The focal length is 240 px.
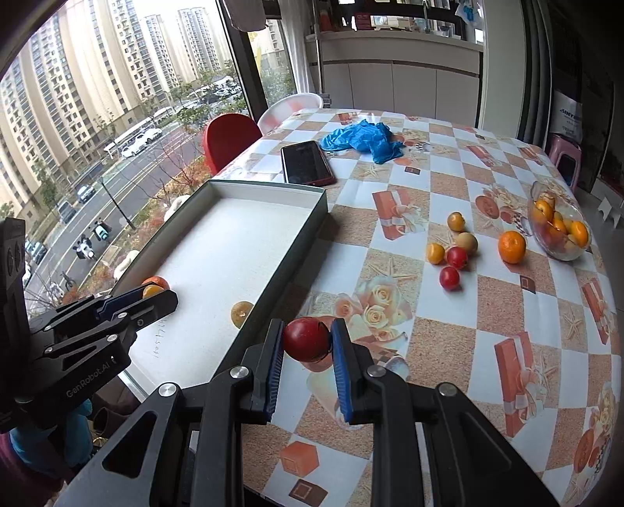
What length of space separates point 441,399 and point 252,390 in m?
0.06

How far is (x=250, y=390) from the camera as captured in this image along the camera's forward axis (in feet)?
0.24

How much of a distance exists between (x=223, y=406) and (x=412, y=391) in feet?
0.20

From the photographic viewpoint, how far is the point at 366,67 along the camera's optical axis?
1.11 m

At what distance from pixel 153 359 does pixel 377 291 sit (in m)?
0.25

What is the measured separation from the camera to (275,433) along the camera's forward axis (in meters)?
0.16

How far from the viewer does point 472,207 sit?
0.888 feet

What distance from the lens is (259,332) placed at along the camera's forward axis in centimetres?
21.1

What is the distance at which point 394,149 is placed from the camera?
0.38m

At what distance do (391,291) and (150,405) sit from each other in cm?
21.3

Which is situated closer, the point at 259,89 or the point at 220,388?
the point at 220,388

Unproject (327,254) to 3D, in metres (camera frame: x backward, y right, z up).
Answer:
(-0.264, 0.024, 0.014)

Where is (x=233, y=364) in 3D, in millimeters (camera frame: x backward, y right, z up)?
(-179, -60, -80)

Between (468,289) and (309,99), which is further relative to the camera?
(309,99)

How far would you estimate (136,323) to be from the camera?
4.99 inches

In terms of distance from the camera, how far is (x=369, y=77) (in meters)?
1.17

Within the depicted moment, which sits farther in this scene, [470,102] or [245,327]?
[470,102]

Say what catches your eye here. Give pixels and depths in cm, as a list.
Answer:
- red chair (230, 137): 90.9 cm
- tray (304, 234): 25.1 cm
- dark phone (307, 163): 38.4 cm
- white chair (291, 106): 119.7 cm
- crumpled blue glove (365, 139): 38.5 cm
- small red fruit (306, 338): 10.8 cm
